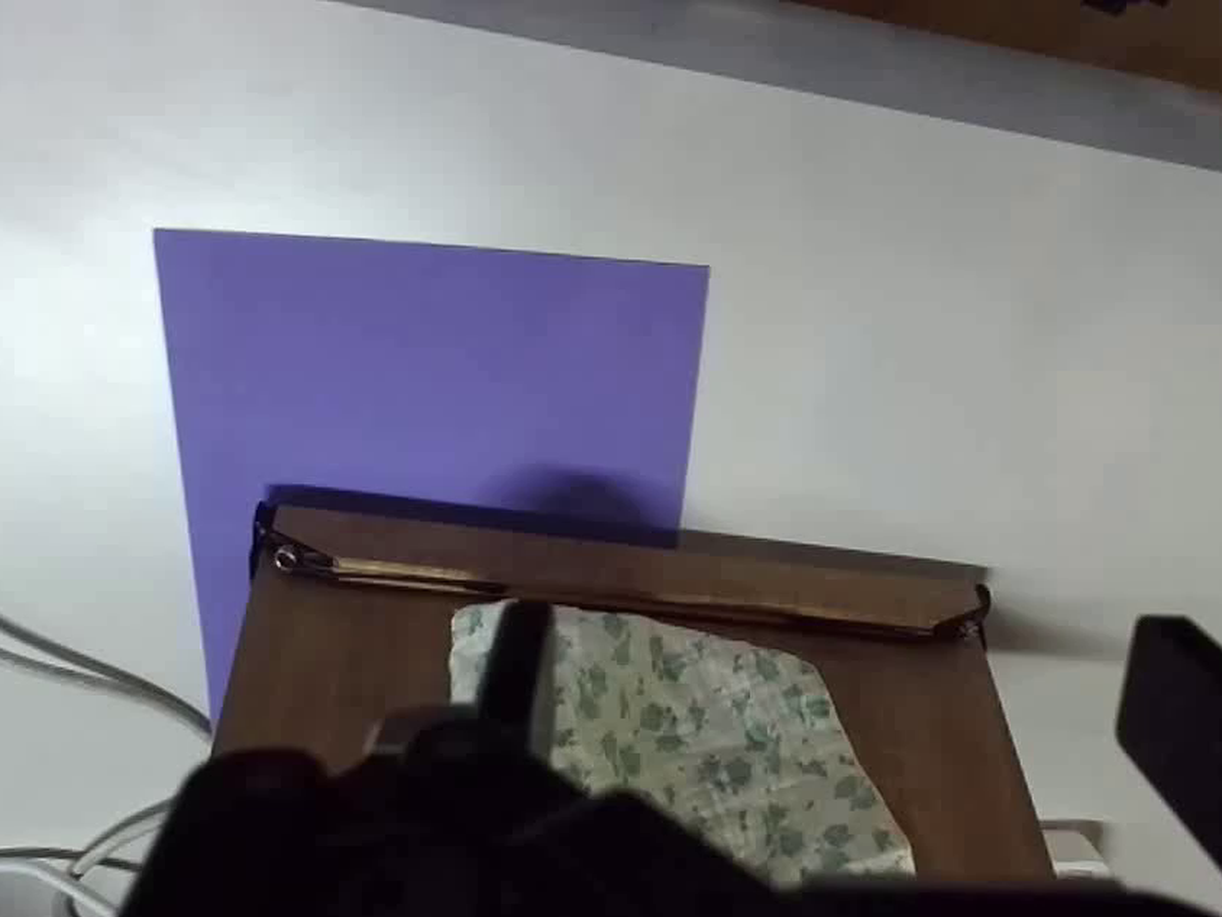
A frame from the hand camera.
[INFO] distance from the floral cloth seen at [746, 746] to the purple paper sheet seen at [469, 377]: 23 centimeters
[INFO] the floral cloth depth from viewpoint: 51 centimeters
